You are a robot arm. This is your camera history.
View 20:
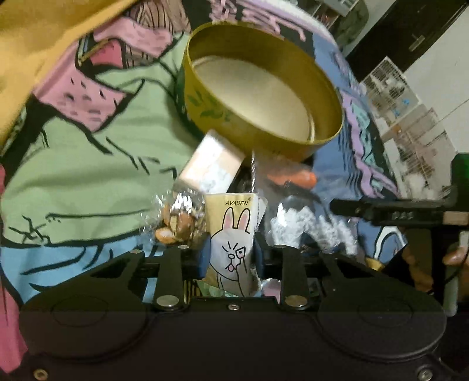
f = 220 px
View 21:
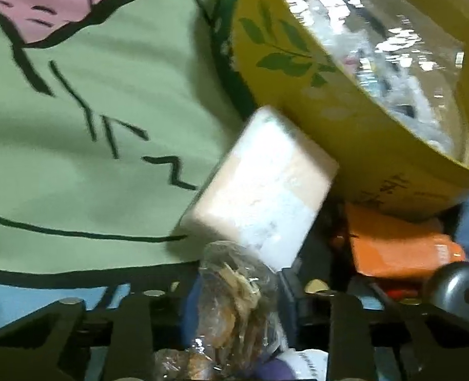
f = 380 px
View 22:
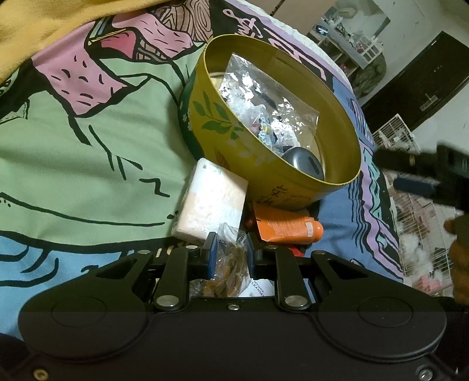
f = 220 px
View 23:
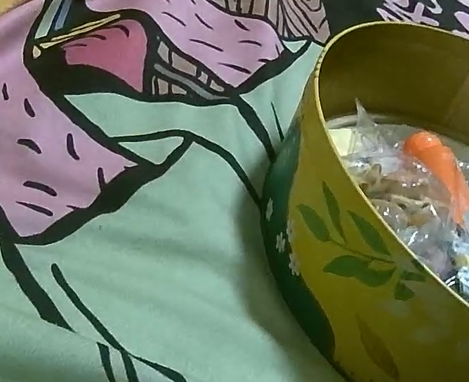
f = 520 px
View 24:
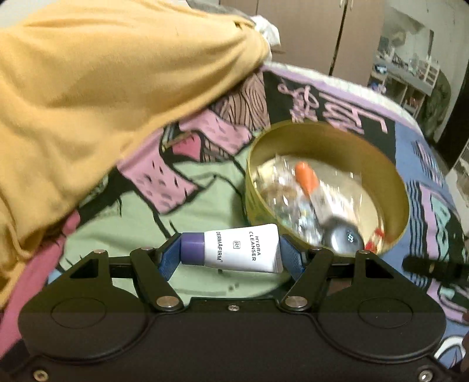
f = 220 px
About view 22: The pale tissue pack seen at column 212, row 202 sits 19.3cm from the camera.
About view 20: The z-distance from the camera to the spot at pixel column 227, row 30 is 33.4cm.
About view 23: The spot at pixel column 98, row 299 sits 21.9cm from the camera.
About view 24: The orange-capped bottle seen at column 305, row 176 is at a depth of 35.6cm.
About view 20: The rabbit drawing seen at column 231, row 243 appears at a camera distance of 12.4cm.
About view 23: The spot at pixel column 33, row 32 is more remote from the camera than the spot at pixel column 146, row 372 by 15.6cm.
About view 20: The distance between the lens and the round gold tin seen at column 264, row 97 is 38.6cm.
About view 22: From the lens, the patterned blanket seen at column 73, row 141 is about 16.4cm away.
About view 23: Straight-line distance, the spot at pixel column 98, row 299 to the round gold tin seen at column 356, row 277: 11.0cm.
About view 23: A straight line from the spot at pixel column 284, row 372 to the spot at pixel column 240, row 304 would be 3.9cm long.
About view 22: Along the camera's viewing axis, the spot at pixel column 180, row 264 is 8.2cm out.
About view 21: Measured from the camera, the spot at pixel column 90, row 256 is 17.4cm away.
